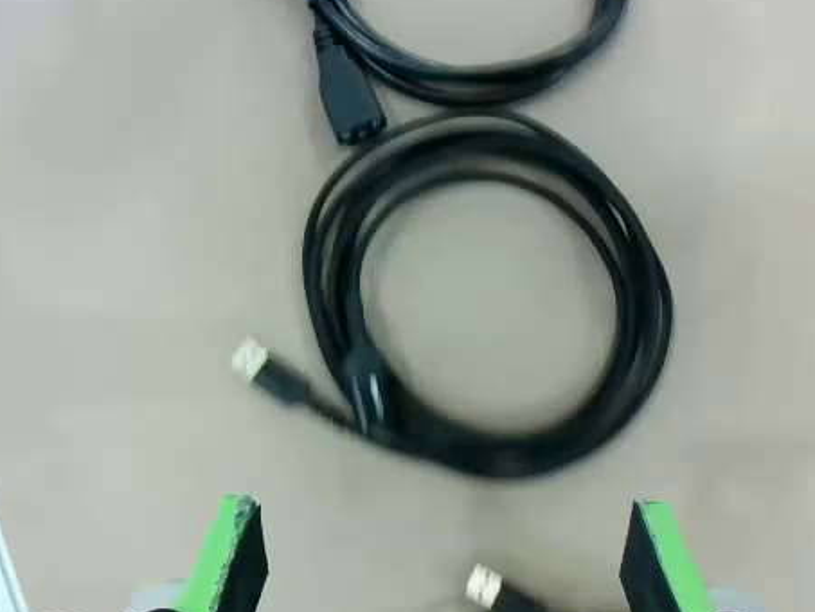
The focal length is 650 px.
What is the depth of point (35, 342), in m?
0.277
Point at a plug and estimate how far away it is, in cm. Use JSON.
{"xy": [353, 110], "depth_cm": 26.4}
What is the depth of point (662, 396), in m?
0.266
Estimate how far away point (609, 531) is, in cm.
26.1
